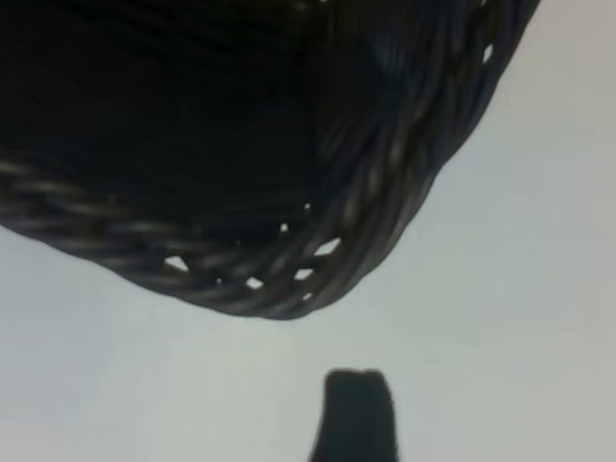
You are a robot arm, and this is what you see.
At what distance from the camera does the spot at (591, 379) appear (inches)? 11.6 inches
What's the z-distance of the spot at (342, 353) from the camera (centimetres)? 29.8 centimetres
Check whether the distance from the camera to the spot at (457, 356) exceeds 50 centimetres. nope
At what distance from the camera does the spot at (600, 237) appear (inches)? 11.3 inches
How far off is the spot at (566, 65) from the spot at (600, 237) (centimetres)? 5.9 centimetres
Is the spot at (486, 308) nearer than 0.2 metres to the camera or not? nope
